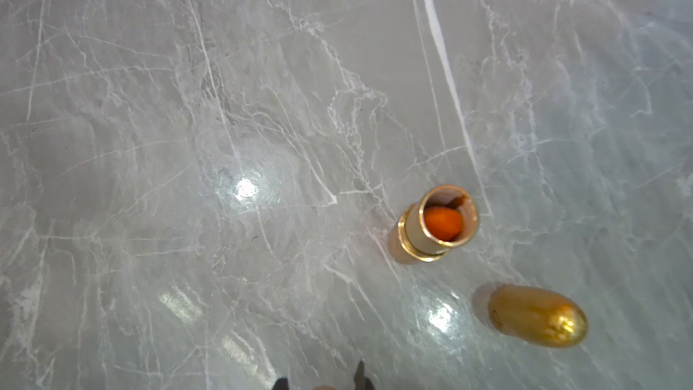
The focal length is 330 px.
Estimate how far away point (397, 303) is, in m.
0.140
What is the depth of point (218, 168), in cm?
15.9
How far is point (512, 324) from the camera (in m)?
0.120
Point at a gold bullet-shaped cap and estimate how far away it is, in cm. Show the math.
Position in the image: (532, 314)
Opposite edges: (488, 304), (587, 328)
Apparent size = sqrt((587 - 488)^2 + (328 - 304)^2) = 102 px
Real size ≈ 3.5 cm
Depth = focal length * real size / apparent size = 330 * 3.5 / 102 = 11.3 cm
